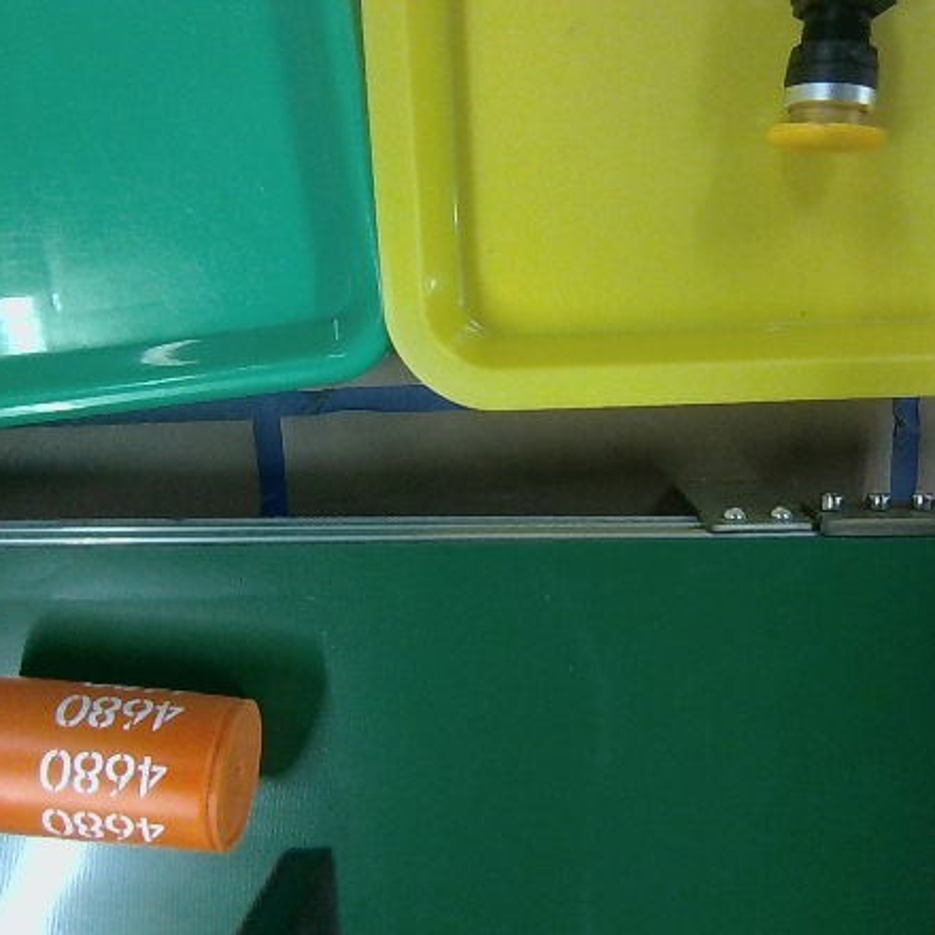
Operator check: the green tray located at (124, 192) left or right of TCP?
Left.
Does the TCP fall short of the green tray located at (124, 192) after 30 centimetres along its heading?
no
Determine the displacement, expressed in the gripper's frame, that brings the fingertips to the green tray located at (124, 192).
Left by 16.2 centimetres, up by 14.7 centimetres, forward by 19.8 centimetres.
